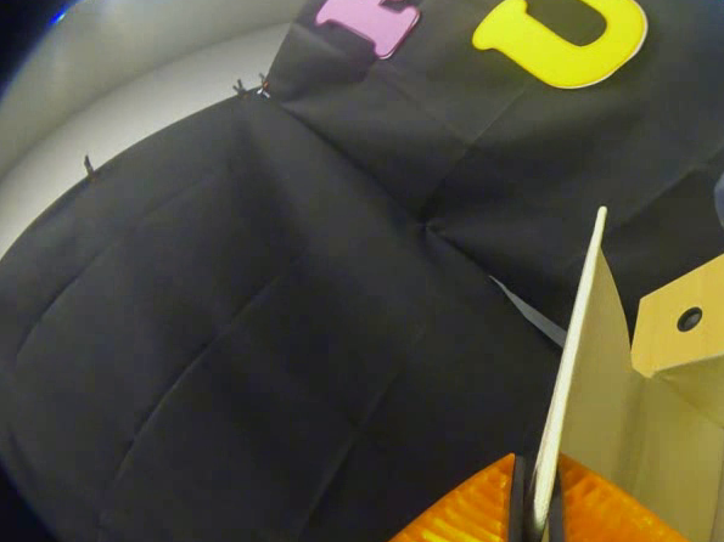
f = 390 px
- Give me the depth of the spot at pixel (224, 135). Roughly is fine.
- 82 centimeters
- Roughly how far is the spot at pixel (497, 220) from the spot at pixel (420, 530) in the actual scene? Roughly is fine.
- 76 centimeters
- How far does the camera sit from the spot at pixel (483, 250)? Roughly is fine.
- 82 centimeters
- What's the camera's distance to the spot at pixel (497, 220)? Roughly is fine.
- 76 centimeters
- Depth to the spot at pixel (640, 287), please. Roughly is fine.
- 65 centimeters
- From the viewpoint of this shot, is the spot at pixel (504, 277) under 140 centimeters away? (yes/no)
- Yes
